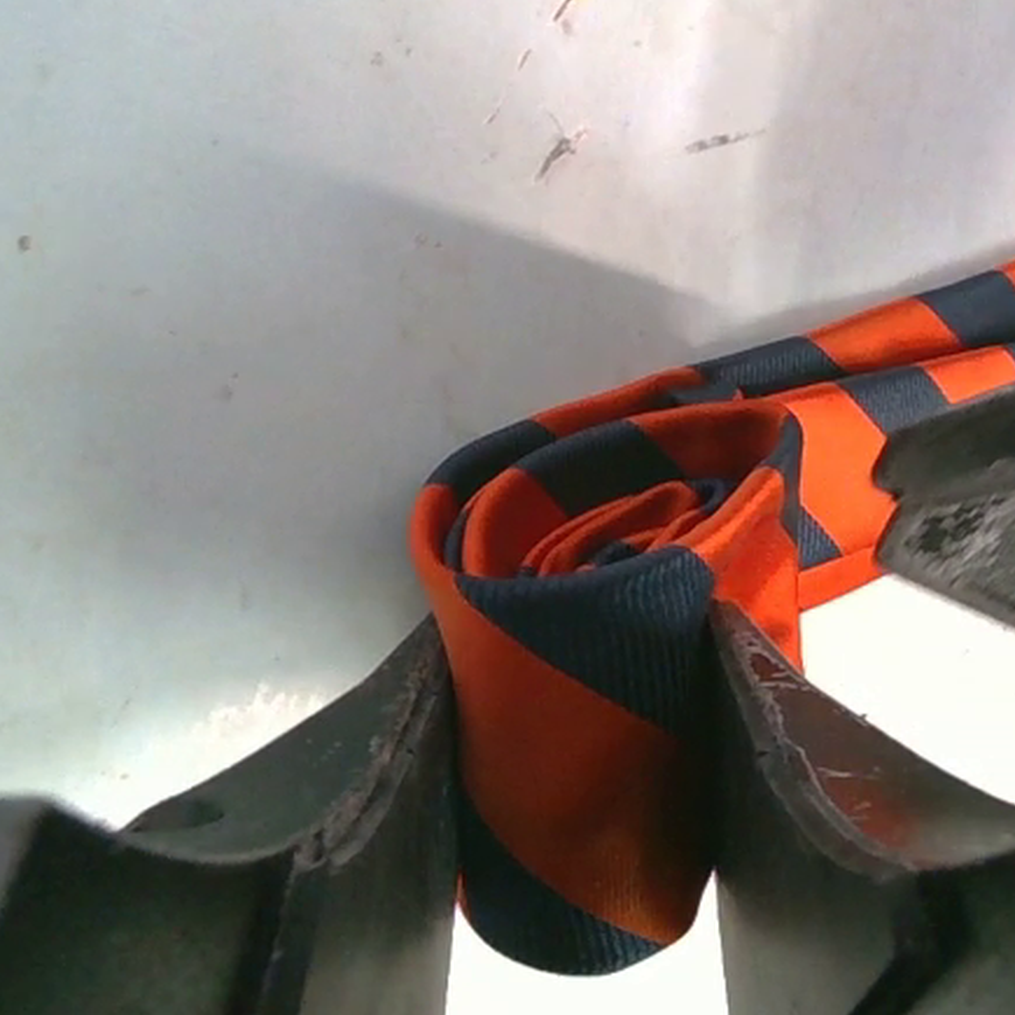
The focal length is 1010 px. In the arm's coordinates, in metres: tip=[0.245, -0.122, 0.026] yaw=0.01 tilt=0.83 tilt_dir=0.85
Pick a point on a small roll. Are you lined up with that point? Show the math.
Small roll: pixel (603, 603)
Spot straight below the gripper: (516, 574)
Offset right in the image ≈ -0.021 m, after correcting for the viewing angle (in raw pixels, the point is right of the landing spot)
Offset up in the image ≈ 0.019 m, after correcting for the viewing angle (in raw pixels, the point is below the landing spot)
Image right, in the arm's axes = (cos(yaw), sin(yaw)) = (cos(0.01), sin(0.01)) = (1.000, 0.010)
Image up, in the arm's axes = (-sin(yaw), cos(yaw)) = (-0.010, 1.000)
Move = offset right × image right + offset up × image up = -0.021 × (1.000, 0.010) + 0.019 × (-0.010, 1.000) = (-0.021, 0.019) m
New position = tip + move = (0.245, -0.122) + (-0.021, 0.019) = (0.224, -0.103) m
Length of the move = √((-0.021)² + 0.019²) = 0.028 m
Lined up (within 0.02 m)? 0.028 ≥ 0.02, so no
